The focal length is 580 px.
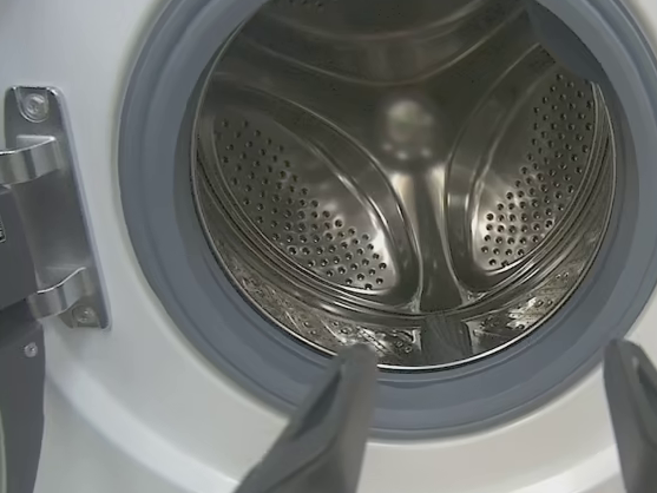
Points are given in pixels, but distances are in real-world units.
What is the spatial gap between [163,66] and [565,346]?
11.69 inches

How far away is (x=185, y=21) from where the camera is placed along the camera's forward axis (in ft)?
1.057

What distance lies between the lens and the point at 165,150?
1.123 feet

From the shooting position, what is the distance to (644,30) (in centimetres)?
29.2

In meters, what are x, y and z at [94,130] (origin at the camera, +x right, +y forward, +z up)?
(-0.118, 0.350, 0.060)

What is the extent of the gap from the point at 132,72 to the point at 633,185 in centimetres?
29.3

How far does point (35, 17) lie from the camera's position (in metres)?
0.333

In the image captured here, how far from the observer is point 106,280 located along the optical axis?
0.381 metres

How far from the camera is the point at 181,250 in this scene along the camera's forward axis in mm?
364

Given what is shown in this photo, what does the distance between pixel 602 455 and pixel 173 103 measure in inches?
14.48

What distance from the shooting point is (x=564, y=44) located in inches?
12.38

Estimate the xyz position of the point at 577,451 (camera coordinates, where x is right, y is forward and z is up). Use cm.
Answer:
(18.5, 39.4, -15.6)

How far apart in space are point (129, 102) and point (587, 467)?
1.261 feet

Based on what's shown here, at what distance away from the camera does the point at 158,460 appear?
16.29 inches

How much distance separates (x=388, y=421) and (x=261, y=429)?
8.8 centimetres

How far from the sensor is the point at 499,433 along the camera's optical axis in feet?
1.322

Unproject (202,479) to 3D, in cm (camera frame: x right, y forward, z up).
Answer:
(-8.6, 42.1, -16.3)

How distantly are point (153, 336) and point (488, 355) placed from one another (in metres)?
0.224
